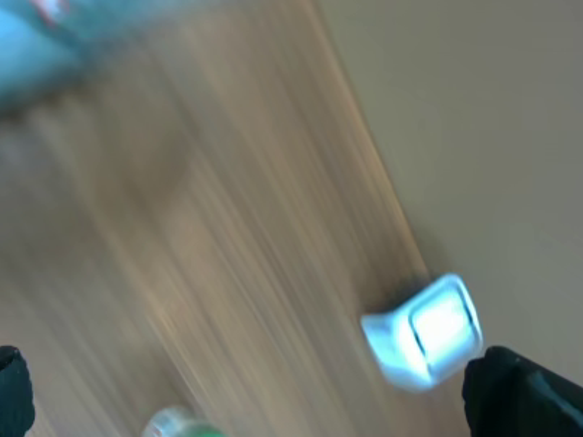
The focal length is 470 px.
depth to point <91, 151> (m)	0.44
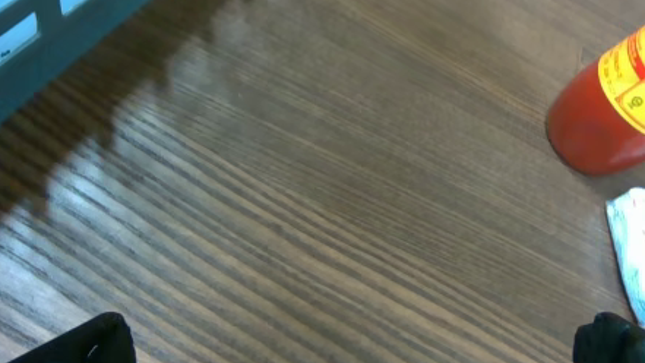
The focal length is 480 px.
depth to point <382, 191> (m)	0.23
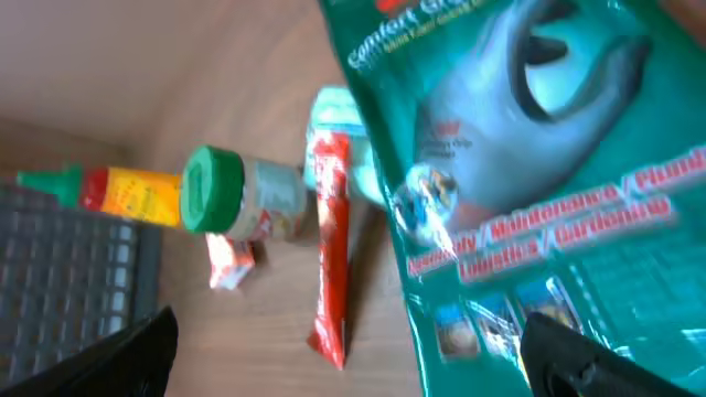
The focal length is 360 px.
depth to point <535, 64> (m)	0.15
